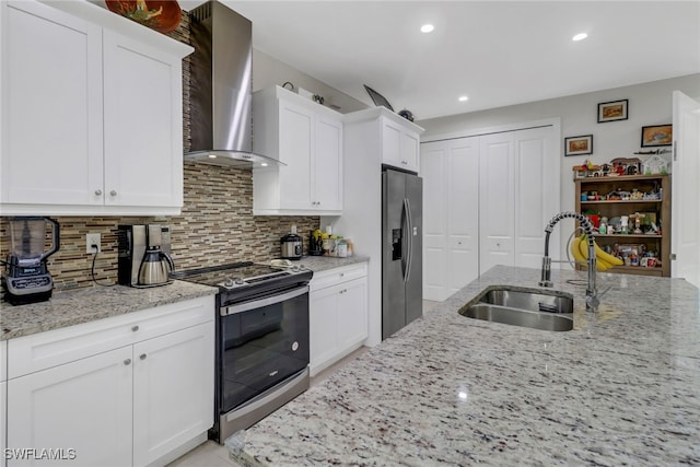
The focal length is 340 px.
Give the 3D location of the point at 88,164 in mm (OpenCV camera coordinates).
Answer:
(-1263, -332, 1653)

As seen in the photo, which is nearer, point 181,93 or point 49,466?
point 49,466

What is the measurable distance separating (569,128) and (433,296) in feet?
9.25

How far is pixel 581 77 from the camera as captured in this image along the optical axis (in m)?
3.58

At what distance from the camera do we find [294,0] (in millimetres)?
2283

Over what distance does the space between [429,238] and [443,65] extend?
2603 millimetres

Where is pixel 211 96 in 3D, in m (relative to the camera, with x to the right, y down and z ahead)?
(-0.92, -0.91, 2.29)

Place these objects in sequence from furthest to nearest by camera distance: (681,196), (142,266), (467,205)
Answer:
1. (467,205)
2. (681,196)
3. (142,266)

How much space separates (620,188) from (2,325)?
17.0 ft

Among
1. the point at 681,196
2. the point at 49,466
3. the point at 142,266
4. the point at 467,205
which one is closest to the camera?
the point at 49,466

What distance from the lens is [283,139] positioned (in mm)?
2762

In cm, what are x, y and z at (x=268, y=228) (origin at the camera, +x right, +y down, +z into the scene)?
(-73, -5, 307)

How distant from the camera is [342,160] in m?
3.46

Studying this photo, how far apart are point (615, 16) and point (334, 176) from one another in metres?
2.48

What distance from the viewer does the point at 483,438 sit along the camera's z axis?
614mm

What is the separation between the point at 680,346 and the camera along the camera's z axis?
3.44 ft

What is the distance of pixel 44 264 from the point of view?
5.12 ft

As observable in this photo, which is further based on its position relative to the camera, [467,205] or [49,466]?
[467,205]

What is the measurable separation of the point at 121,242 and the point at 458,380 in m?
1.98

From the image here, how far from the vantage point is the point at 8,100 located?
1.41 m

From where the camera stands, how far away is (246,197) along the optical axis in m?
2.84

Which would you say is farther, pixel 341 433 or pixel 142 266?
pixel 142 266

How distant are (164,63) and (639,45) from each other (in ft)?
12.1
